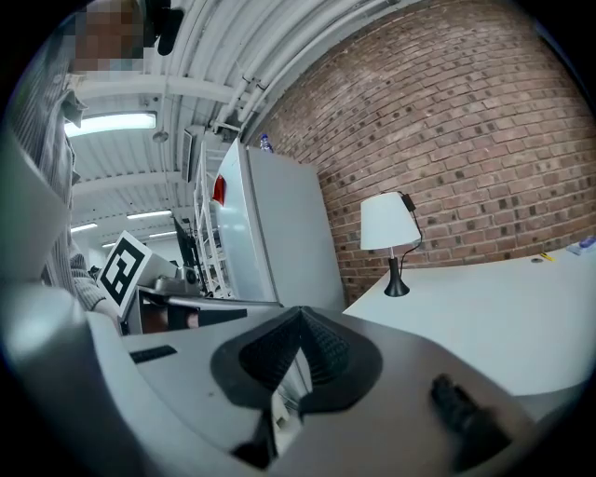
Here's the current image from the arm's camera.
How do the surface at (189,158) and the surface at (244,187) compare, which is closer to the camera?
The surface at (244,187)
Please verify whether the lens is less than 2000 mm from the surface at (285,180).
Yes
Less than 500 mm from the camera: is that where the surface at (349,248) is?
No
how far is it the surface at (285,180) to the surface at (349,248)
~597 mm
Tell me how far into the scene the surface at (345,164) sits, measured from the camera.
~847 mm
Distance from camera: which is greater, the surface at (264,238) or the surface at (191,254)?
The surface at (191,254)
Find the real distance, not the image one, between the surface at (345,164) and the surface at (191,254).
~2477 mm
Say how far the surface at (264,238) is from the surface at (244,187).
~227 mm
